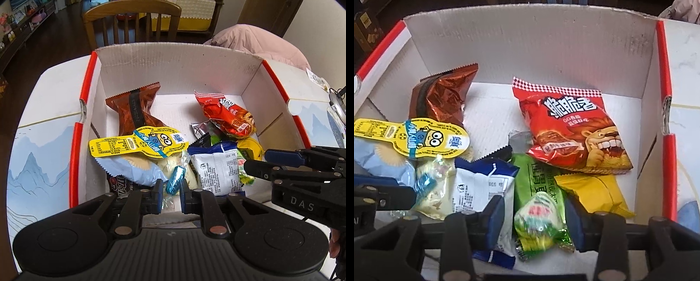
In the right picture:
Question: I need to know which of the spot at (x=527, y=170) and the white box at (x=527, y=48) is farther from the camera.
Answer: The white box at (x=527, y=48)

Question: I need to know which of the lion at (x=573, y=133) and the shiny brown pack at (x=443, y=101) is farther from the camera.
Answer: The shiny brown pack

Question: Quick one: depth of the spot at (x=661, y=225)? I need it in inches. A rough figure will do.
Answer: 3 in

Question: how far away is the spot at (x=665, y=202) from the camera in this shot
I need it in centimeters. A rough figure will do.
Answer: 12 cm

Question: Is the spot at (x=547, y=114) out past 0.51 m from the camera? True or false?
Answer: False

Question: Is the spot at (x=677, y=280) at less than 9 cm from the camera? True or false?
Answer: True

